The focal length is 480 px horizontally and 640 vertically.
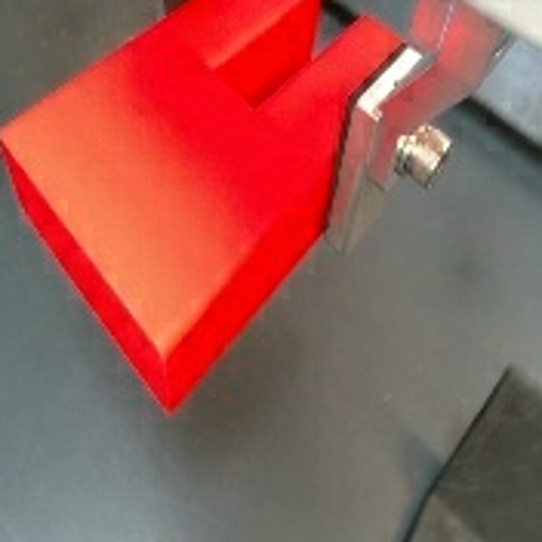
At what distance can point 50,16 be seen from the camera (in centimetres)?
21.6

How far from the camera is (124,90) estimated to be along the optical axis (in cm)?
12.8

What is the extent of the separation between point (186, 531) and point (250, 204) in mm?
92

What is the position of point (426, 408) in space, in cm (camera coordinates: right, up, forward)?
(5.8, -3.9, 19.0)

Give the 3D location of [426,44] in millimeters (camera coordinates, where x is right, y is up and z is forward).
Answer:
(35, 38, 109)

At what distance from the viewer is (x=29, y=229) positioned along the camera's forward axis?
0.654ft

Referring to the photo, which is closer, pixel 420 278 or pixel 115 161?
pixel 115 161

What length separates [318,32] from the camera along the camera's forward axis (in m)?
0.28

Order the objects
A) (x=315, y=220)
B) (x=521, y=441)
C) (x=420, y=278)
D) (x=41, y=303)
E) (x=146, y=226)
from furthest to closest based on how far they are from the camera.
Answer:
(x=420, y=278) → (x=41, y=303) → (x=521, y=441) → (x=315, y=220) → (x=146, y=226)

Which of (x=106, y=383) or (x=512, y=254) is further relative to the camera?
(x=512, y=254)

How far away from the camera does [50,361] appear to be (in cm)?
17.7

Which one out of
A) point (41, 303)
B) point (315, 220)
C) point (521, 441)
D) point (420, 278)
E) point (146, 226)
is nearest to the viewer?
point (146, 226)

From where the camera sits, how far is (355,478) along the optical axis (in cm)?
17.6

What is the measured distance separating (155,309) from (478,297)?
6.36 inches

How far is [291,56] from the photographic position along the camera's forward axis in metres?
0.17

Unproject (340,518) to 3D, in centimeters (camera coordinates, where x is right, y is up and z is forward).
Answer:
(2.3, -6.3, 16.9)

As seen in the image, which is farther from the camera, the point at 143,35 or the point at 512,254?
the point at 512,254

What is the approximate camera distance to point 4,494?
15.6 cm

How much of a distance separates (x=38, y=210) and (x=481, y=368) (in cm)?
17.0

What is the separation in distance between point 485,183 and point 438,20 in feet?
0.51

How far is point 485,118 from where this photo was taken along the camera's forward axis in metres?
0.26

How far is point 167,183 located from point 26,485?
10.0 cm

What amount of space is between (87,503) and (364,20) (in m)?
0.15
